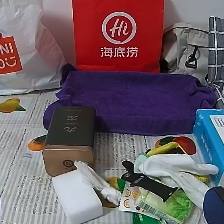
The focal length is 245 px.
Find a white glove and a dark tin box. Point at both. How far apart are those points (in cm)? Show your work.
White glove: pixel (176, 168), depth ≈ 32.8 cm
Dark tin box: pixel (69, 137), depth ≈ 38.3 cm
Offset in the image plane ≈ 16.2 cm
Depth offset = 38.3 - 32.8 = 5.5 cm
Total distance = sqrt(offset in the image plane^2 + depth offset^2) = sqrt(16.2^2 + 5.5^2) = 17.1 cm
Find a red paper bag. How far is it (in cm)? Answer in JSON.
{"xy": [118, 24], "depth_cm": 56.7}
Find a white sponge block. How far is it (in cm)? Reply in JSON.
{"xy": [80, 197], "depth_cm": 32.4}
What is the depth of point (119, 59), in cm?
62.1
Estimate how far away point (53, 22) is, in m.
0.67
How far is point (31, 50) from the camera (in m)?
0.52
